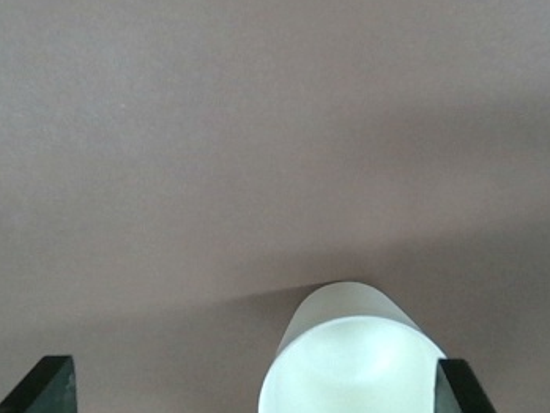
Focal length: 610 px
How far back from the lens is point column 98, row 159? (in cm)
around 30.7 centimeters

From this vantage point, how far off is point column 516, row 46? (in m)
around 0.288 meters

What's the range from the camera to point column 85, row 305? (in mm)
around 320 millimeters

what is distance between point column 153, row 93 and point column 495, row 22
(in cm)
around 17.0 centimeters

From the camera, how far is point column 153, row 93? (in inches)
around 11.8 inches

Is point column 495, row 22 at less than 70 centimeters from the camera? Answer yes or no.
yes

